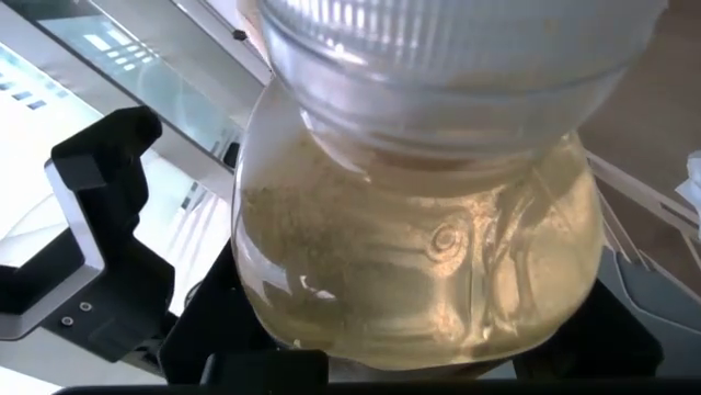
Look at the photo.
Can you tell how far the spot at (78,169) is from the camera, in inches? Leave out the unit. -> 8.1
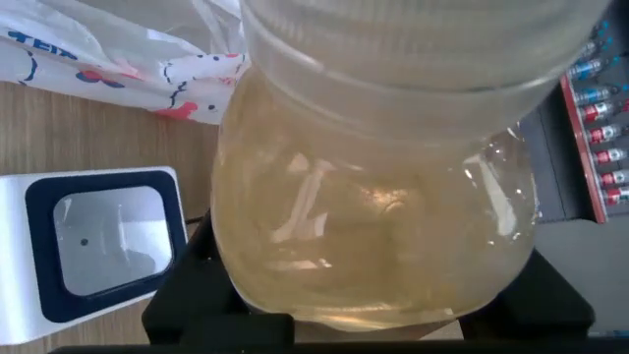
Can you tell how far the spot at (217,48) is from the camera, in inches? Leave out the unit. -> 15.0
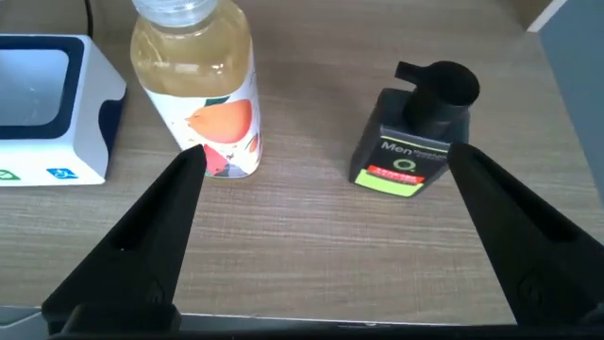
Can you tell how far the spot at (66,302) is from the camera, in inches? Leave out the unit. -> 2.4
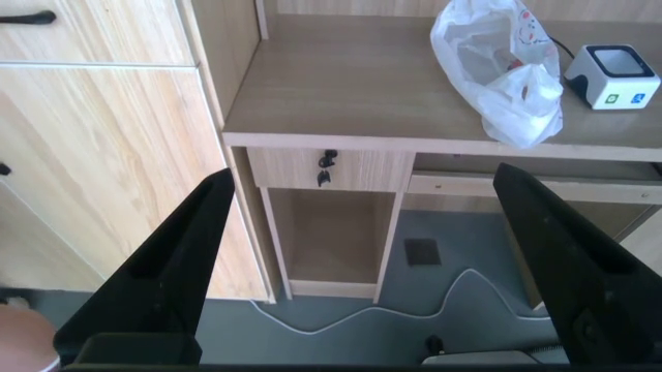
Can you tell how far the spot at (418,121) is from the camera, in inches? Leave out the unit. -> 20.1
